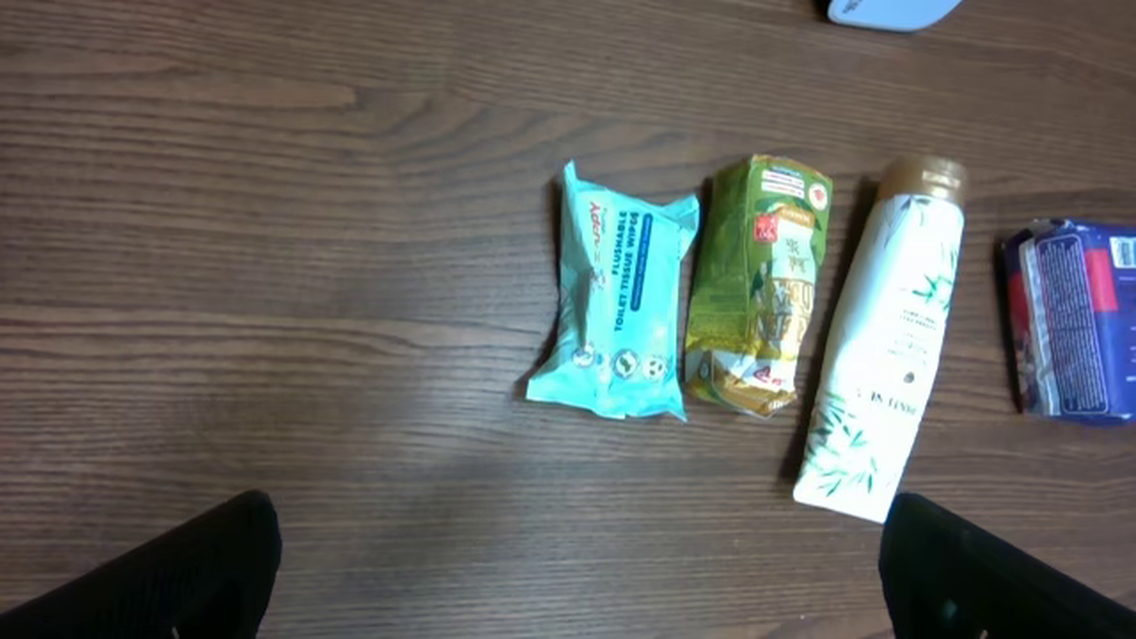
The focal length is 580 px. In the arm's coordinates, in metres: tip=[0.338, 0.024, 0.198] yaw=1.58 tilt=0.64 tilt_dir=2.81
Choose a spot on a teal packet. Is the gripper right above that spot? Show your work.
Teal packet: pixel (609, 371)
Where the gripper would land: (469, 444)
Gap right in the image: about 0.064 m
Gap up in the image: about 0.036 m
Image right, in the arm's axes = (cos(yaw), sin(yaw)) = (cos(1.58), sin(1.58)) = (-0.009, 1.000)
Image up, in the arm's axes = (-sin(yaw), cos(yaw)) = (-1.000, -0.009)
Move = gap right * image right + gap up * image up = 0.064 * (-0.009, 1.000) + 0.036 * (-1.000, -0.009) = (-0.037, 0.064) m
Goal = tip + move = (0.338, 0.024) + (-0.037, 0.064) = (0.301, 0.088) m
Distance to move = sqrt((-0.037)^2 + 0.064^2) = 0.074 m
Lined up (within 0.02 m)? 0.074 >= 0.02, so no
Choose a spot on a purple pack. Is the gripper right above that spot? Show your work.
Purple pack: pixel (1071, 258)
Where the gripper would land: (469, 444)
Gap right in the image: about 0.359 m
Gap up in the image: about 0.113 m
Image right, in the arm's axes = (cos(yaw), sin(yaw)) = (cos(1.58), sin(1.58)) = (-0.009, 1.000)
Image up, in the arm's axes = (-sin(yaw), cos(yaw)) = (-1.000, -0.009)
Move = gap right * image right + gap up * image up = 0.359 * (-0.009, 1.000) + 0.113 * (-1.000, -0.009) = (-0.116, 0.358) m
Goal = tip + move = (0.338, 0.024) + (-0.116, 0.358) = (0.222, 0.382) m
Distance to move = sqrt((-0.116)^2 + 0.358^2) = 0.376 m
Lined up (within 0.02 m)? 0.376 >= 0.02, so no
